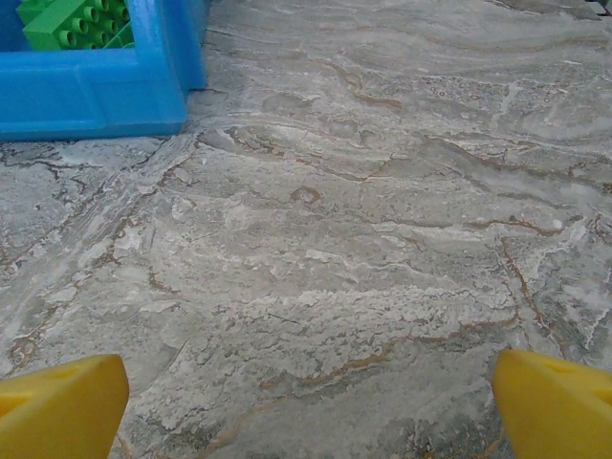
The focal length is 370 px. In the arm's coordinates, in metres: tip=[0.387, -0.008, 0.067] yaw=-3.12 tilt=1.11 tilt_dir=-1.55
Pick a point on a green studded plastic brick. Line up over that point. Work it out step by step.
Green studded plastic brick: pixel (71, 24)
Where the gripper would land: (311, 415)
Offset right in the image ≈ -0.147 m
Offset up in the image ≈ 0.218 m
Image right, in the arm's axes = (cos(yaw), sin(yaw)) = (cos(-3.12), sin(-3.12)) = (-1.000, -0.022)
Image up, in the arm's axes = (-sin(yaw), cos(yaw)) = (0.022, -1.000)
Move = offset right * image right + offset up * image up = -0.147 * (-1.000, -0.022) + 0.218 * (0.022, -1.000) = (0.152, -0.215) m
New position = tip + move = (0.387, -0.008) + (0.152, -0.215) = (0.539, -0.223) m
Distance to move = sqrt(0.152^2 + (-0.215)^2) = 0.263 m
Lined up before moving (within 0.02 m)? 0.263 >= 0.02, so no
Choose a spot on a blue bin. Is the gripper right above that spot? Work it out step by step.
Blue bin: pixel (128, 91)
Where the gripper would land: (311, 415)
Offset right in the image ≈ -0.083 m
Offset up in the image ≈ 0.130 m
Image right, in the arm's axes = (cos(yaw), sin(yaw)) = (cos(-3.12), sin(-3.12)) = (-1.000, -0.022)
Image up, in the arm's axes = (-sin(yaw), cos(yaw)) = (0.022, -1.000)
Move = offset right * image right + offset up * image up = -0.083 * (-1.000, -0.022) + 0.130 * (0.022, -1.000) = (0.086, -0.128) m
New position = tip + move = (0.387, -0.008) + (0.086, -0.128) = (0.473, -0.136) m
Distance to move = sqrt(0.086^2 + (-0.128)^2) = 0.154 m
Lined up (within 0.02 m)? 0.154 >= 0.02, so no
